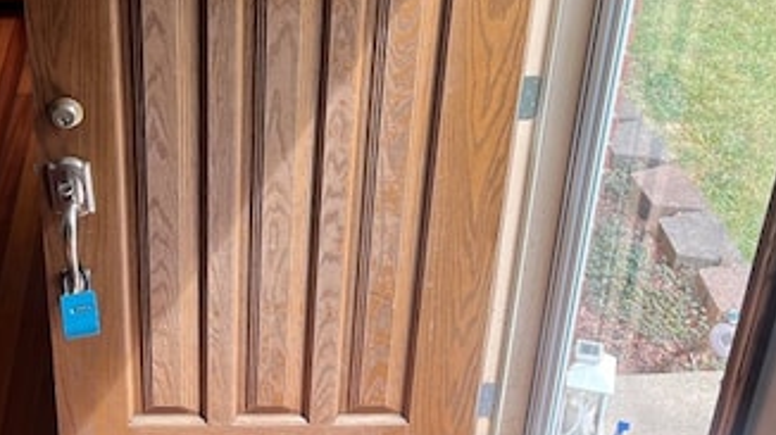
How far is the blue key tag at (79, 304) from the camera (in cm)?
206.8
